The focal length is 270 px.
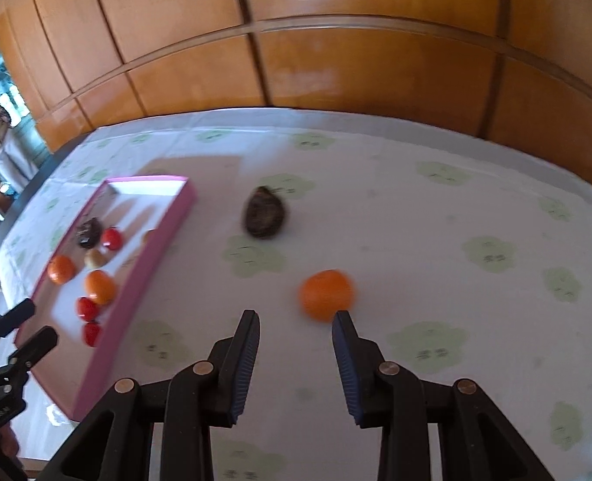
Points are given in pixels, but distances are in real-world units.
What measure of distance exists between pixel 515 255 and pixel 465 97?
0.253 m

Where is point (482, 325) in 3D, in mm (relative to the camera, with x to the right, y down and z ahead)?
(161, 72, 181)

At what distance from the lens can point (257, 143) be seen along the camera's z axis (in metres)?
0.370

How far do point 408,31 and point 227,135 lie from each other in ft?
1.067

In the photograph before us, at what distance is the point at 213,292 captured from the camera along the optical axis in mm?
238

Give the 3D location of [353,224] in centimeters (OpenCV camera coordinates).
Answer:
(5.8, -1.7, 26.2)

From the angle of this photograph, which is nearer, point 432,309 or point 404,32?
point 432,309

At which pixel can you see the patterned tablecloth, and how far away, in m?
(452, 221), 0.247 m

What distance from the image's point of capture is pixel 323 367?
0.611 feet

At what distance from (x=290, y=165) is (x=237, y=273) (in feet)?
0.518

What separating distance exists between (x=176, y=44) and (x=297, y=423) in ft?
2.055

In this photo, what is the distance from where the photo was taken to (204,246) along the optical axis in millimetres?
273

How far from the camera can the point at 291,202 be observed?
0.957 ft

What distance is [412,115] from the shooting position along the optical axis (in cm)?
37.1

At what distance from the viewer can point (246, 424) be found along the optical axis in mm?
164

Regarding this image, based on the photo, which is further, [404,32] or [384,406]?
[404,32]

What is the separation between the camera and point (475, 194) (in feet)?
0.860

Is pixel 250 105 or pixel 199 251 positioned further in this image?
pixel 250 105
